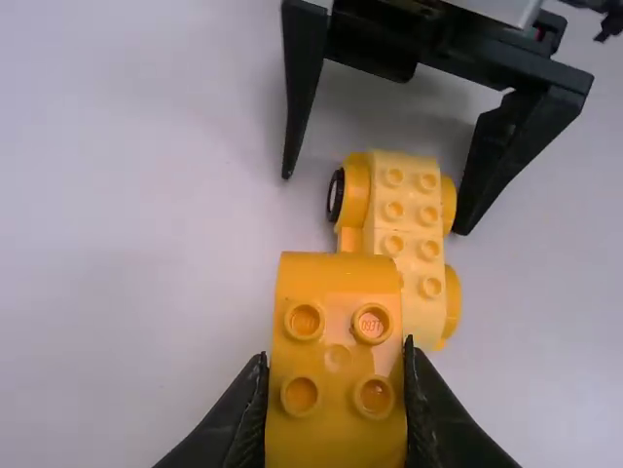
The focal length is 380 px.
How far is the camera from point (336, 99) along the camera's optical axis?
0.226m

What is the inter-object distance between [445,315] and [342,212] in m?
0.064

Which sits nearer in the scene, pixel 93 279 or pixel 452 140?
pixel 93 279

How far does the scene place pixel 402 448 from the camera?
83 mm

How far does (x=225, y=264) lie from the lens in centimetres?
18.4

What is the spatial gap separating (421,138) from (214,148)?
0.121 m

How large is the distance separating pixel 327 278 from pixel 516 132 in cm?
13.1

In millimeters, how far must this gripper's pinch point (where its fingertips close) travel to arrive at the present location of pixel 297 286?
23

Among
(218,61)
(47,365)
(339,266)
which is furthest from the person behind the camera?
(218,61)

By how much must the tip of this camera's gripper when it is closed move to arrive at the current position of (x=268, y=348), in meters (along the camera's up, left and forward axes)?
(-0.017, 0.024, 0.081)

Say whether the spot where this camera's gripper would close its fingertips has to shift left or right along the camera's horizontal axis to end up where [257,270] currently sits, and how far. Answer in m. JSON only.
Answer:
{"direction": "left", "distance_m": 0.031}

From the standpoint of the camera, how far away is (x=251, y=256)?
18.7 cm

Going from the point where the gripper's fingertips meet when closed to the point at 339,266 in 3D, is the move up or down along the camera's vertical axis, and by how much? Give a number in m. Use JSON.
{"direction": "up", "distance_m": 0.027}

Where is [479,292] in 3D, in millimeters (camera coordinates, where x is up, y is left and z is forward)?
(-29, -86, 204)

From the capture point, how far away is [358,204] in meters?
0.175

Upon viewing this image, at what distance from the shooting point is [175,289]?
0.176 meters

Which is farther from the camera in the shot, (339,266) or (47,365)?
(47,365)

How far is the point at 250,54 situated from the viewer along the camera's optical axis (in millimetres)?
226

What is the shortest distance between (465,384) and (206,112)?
0.643 feet

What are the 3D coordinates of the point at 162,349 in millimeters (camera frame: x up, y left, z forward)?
(-49, 70, 167)

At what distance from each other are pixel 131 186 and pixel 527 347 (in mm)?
219

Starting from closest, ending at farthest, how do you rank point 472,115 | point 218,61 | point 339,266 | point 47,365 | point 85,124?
point 339,266, point 47,365, point 85,124, point 218,61, point 472,115

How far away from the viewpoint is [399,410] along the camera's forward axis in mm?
84

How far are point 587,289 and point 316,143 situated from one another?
17.7cm

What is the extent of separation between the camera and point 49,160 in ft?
0.604

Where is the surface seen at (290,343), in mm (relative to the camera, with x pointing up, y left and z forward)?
(-25, 7, 90)

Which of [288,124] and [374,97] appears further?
[374,97]
